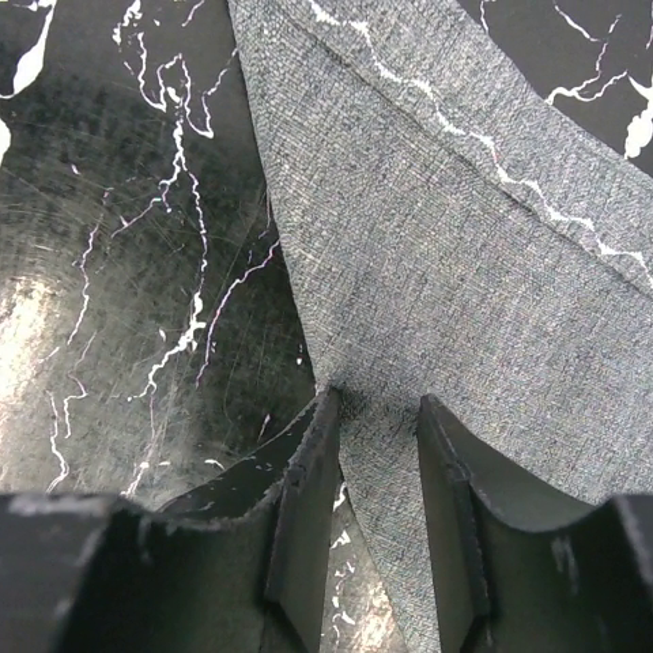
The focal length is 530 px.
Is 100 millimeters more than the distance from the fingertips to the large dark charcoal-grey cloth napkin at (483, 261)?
yes
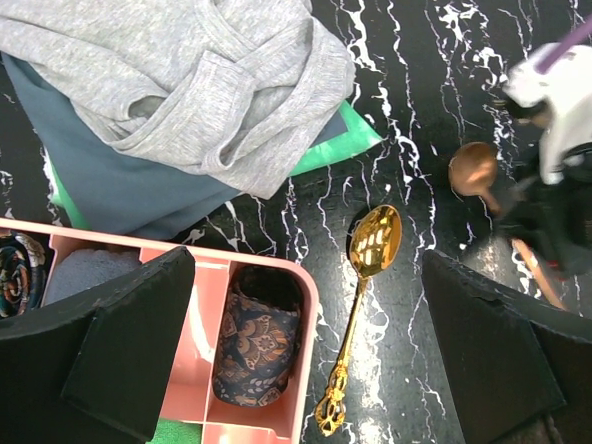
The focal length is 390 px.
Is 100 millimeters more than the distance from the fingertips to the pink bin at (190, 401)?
no
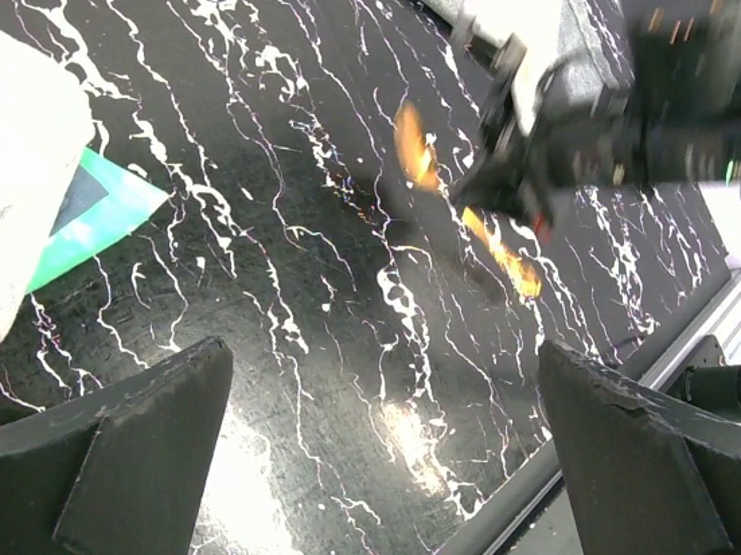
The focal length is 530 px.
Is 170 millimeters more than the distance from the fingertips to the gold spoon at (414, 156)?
no
